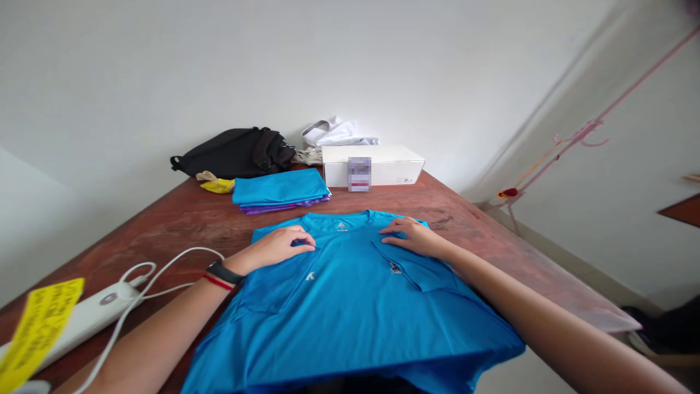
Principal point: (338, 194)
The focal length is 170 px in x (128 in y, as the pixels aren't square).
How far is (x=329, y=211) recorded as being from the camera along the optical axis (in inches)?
19.30

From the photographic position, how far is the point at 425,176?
701mm

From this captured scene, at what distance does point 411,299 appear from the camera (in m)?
0.287

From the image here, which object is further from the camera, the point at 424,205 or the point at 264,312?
the point at 424,205

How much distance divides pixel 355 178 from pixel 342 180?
0.046m

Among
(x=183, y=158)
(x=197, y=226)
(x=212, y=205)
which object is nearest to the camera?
(x=197, y=226)

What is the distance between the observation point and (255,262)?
0.912ft

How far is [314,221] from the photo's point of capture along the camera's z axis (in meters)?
0.451

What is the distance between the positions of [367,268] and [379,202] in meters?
0.267

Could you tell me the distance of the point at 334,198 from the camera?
553 millimetres

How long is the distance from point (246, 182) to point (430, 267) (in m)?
0.516

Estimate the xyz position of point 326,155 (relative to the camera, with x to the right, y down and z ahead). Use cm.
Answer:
(-4.3, -18.2, 59.3)

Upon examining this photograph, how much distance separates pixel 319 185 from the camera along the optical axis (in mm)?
501

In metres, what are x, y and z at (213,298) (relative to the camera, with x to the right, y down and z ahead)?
(-0.180, 0.197, 0.242)

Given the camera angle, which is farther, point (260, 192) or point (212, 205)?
point (212, 205)

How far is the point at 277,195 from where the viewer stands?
451mm

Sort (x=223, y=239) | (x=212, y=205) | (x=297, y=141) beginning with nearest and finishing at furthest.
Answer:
1. (x=223, y=239)
2. (x=212, y=205)
3. (x=297, y=141)

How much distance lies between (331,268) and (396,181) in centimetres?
43.7

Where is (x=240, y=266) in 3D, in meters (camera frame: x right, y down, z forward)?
(-0.157, 0.151, 0.268)

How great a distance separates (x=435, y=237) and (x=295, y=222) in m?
0.321

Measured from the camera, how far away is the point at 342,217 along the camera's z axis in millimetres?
468

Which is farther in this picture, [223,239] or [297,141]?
[297,141]

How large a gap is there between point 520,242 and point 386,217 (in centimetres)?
31.7
